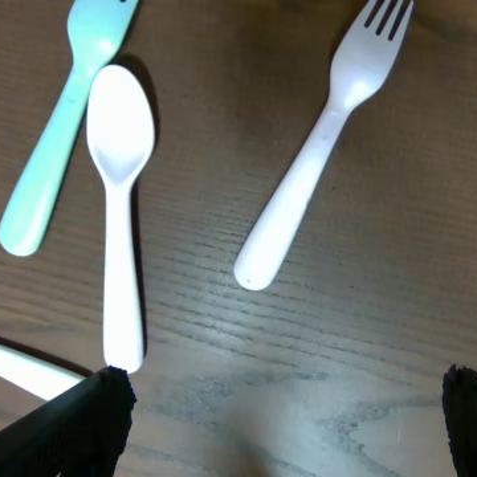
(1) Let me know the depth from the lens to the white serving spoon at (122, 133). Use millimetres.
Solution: Around 205 mm
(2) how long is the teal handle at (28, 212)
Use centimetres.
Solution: Around 10.0 cm
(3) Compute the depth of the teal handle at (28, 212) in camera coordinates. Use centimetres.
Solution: Around 21.7 cm
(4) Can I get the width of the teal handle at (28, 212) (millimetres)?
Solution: Around 17 mm
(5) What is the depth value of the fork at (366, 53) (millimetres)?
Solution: Around 193 mm
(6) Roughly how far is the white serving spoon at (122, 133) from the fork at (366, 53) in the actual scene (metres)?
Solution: Around 0.119 m
